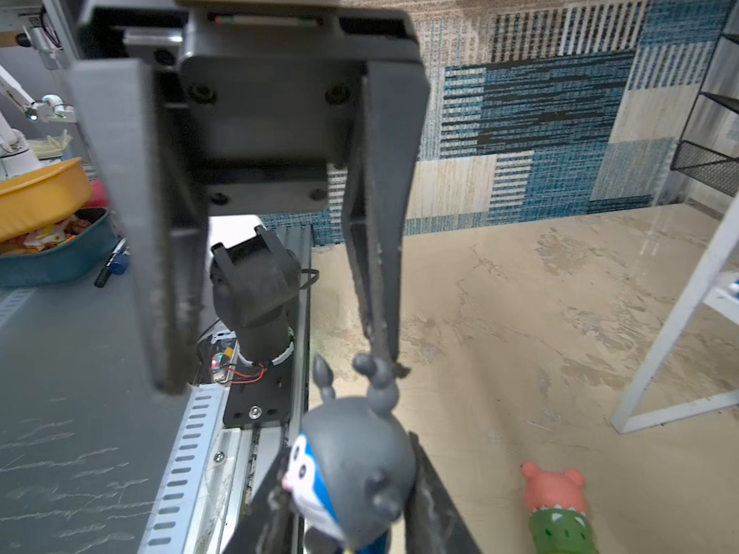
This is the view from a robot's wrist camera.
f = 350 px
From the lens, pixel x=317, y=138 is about 124 mm away.
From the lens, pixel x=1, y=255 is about 522 mm away.
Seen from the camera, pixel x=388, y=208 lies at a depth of 97 mm.
